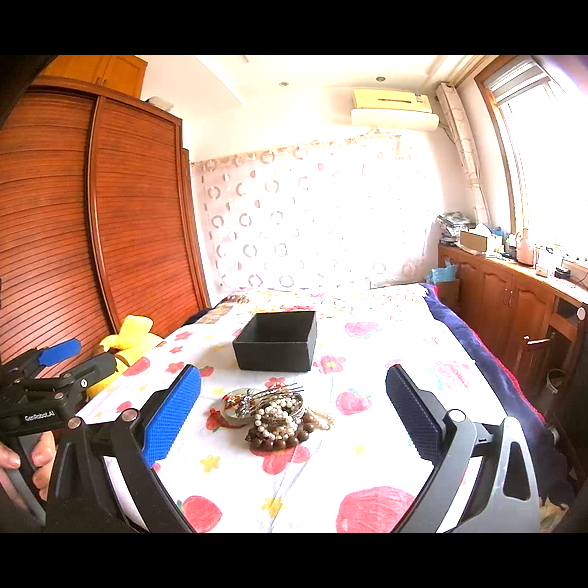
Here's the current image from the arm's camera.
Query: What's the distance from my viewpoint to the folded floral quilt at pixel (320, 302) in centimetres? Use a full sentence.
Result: The folded floral quilt at pixel (320, 302) lies at roughly 143 centimeters from the camera.
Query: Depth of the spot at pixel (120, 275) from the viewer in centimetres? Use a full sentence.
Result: In this image, the depth of the spot at pixel (120, 275) is roughly 81 centimeters.
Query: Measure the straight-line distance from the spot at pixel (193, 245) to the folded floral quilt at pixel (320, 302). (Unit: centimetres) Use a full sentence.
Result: The distance from the spot at pixel (193, 245) to the folded floral quilt at pixel (320, 302) is 93 centimeters.
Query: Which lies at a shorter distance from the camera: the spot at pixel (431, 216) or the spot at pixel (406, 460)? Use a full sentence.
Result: In this photo, of the spot at pixel (431, 216) and the spot at pixel (406, 460), the one closer to the camera is the spot at pixel (406, 460).
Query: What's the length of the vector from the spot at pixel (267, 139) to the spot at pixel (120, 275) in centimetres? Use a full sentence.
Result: The straight-line distance between the spot at pixel (267, 139) and the spot at pixel (120, 275) is 193 centimeters.
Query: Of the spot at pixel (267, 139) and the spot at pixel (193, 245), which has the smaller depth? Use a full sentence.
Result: Between the spot at pixel (267, 139) and the spot at pixel (193, 245), the one that comes first in depth is the spot at pixel (193, 245).
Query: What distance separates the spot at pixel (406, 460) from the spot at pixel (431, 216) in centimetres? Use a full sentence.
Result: The 3D distance between the spot at pixel (406, 460) and the spot at pixel (431, 216) comes to 232 centimeters.
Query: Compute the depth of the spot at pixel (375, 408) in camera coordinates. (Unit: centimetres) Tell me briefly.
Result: The spot at pixel (375, 408) sits 26 centimeters from the camera.
